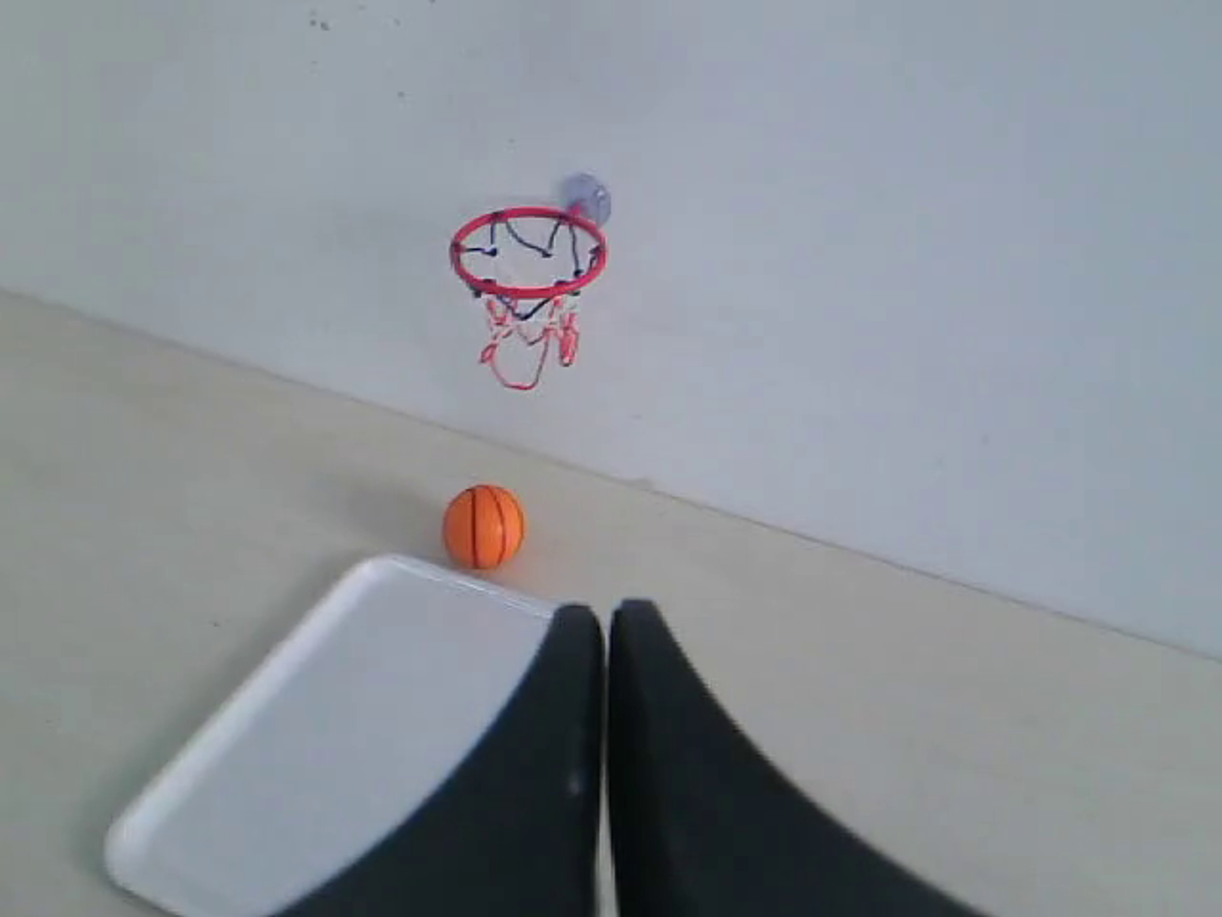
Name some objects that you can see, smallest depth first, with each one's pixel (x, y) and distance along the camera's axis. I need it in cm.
1. white plastic tray: [394, 677]; 59.4 cm
2. orange mini basketball: [484, 526]; 65.8 cm
3. red basketball hoop: [571, 241]; 68.1 cm

